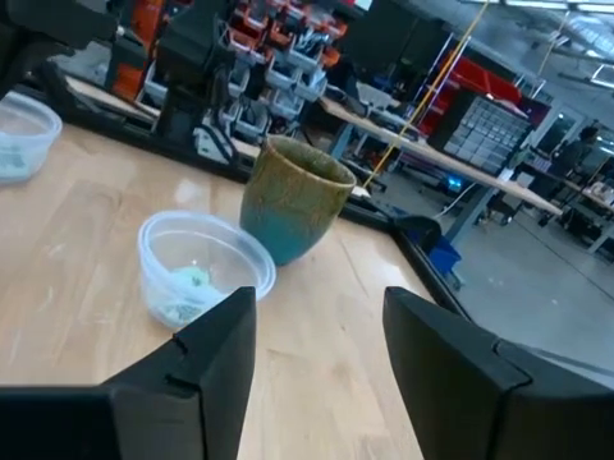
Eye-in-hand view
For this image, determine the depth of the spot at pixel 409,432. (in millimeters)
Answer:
320 millimeters.
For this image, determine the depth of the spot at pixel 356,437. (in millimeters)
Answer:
292 millimeters.
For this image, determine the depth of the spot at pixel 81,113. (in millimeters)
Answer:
488 millimeters.
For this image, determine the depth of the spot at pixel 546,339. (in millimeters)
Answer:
2779 millimeters.
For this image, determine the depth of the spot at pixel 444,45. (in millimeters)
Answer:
4068 millimeters.
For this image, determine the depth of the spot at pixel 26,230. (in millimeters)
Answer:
307 millimeters.
